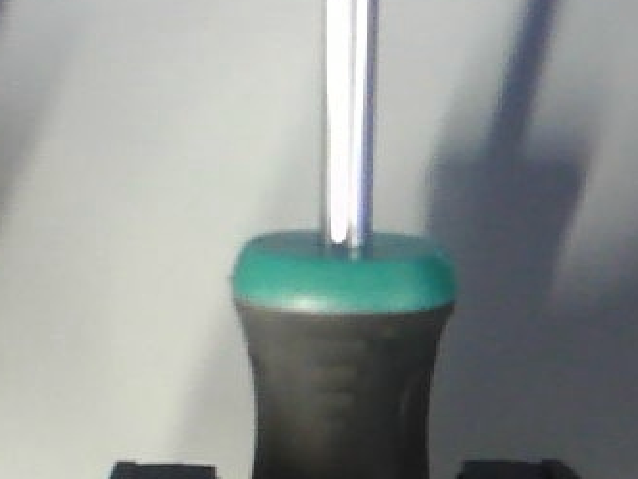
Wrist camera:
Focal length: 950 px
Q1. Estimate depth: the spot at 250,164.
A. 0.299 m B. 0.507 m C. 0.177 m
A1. C.

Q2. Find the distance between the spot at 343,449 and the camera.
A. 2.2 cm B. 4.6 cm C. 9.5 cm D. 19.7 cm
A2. C.

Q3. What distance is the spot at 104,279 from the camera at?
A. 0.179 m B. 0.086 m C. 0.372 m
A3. A.

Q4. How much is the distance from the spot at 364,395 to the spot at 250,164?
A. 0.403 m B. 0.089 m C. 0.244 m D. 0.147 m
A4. B.

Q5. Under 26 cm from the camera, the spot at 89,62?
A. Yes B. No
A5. A.

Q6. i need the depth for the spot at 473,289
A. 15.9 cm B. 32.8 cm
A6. A.

